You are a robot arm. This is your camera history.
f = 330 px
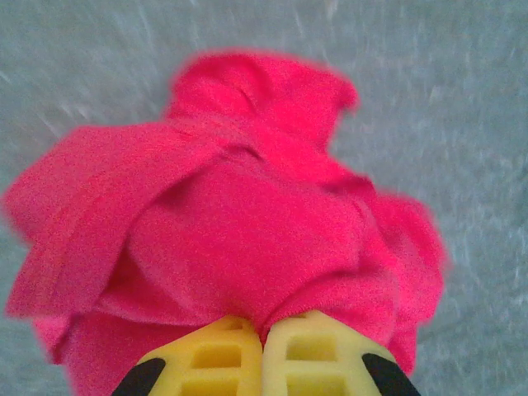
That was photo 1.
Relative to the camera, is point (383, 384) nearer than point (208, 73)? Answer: yes
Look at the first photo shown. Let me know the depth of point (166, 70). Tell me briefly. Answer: The depth is 27.4 cm.
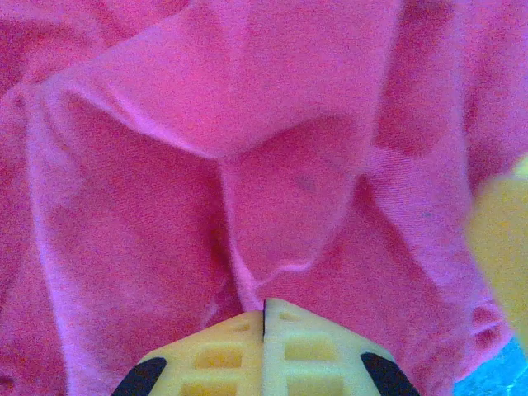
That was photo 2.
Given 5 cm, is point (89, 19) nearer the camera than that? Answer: no
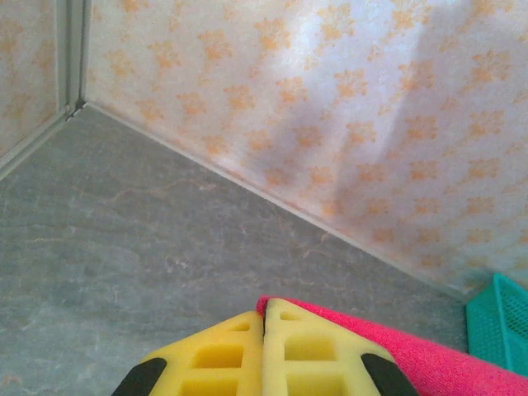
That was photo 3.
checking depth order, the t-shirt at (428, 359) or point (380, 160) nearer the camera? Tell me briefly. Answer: The t-shirt at (428, 359) is the nearer one.
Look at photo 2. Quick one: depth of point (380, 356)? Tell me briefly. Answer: That's 6.3 cm.
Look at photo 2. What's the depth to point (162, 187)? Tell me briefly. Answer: The depth is 12.9 cm.
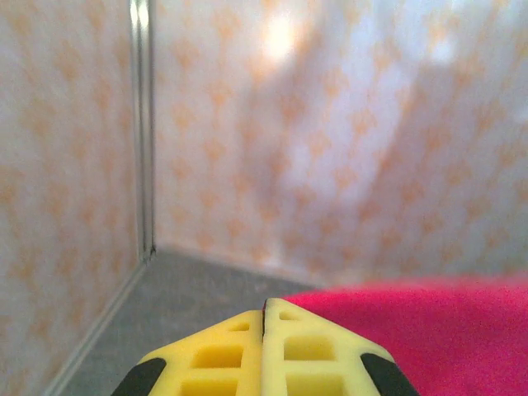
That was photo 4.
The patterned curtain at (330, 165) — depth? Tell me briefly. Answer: Somewhere near 67.4 cm.
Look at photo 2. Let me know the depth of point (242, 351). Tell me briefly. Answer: It's about 6.9 cm away.
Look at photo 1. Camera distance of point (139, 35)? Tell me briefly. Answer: It's about 27.0 cm away.
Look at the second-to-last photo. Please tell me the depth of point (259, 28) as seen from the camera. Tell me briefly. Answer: Point (259, 28) sits about 47.7 cm away.
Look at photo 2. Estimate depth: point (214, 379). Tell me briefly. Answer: Around 5.8 cm.
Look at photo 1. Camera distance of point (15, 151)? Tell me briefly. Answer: Around 24.2 cm.
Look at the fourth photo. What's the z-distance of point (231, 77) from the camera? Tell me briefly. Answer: It's about 61.5 cm away.
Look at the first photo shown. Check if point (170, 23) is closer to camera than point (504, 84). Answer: yes
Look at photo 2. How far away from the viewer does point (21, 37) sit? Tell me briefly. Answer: 12.0 cm, roughly.
